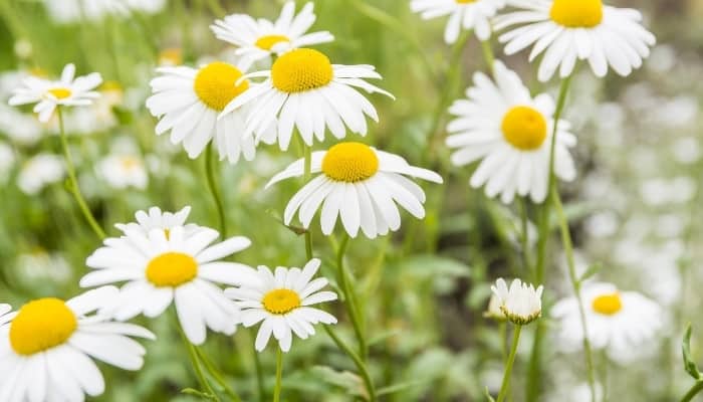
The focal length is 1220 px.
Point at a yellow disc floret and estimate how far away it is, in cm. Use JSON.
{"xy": [41, 326], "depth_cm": 30.1}
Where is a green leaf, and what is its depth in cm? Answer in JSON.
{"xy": [688, 356], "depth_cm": 33.3}
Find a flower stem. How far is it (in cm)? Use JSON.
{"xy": [75, 181], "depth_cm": 39.2}
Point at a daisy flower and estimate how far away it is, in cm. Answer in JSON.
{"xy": [173, 276], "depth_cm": 30.2}
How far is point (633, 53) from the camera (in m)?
0.381
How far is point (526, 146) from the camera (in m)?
0.435
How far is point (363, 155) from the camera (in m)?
0.344
